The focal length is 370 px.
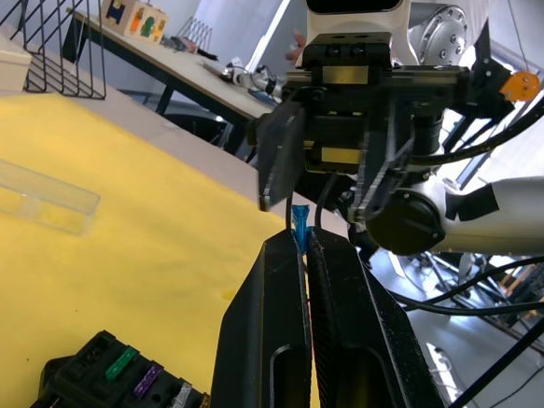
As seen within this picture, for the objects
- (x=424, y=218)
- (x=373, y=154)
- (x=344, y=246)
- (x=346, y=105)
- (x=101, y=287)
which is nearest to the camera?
(x=344, y=246)

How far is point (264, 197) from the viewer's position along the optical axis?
0.396 feet

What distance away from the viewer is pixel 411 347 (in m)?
0.062

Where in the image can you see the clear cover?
[31,194]

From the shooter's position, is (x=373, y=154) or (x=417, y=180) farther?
(x=417, y=180)

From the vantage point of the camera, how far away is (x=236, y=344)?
6.1 centimetres

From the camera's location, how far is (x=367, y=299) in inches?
2.69

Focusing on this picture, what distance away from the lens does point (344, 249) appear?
0.083 metres

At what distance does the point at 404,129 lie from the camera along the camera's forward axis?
0.155 meters

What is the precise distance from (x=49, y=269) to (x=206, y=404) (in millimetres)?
145

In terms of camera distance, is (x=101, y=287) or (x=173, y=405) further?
(x=101, y=287)

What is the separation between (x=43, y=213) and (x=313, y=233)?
274 mm

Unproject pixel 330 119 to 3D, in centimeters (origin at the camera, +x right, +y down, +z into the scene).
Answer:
(2.7, -3.9, 17.0)

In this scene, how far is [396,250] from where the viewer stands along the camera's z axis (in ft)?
1.129

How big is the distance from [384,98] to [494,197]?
8.56 inches

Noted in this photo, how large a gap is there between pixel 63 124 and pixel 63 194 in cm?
16.8

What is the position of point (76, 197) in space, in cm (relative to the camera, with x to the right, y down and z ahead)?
(-17.2, -0.6, 32.2)

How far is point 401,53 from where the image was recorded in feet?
0.580
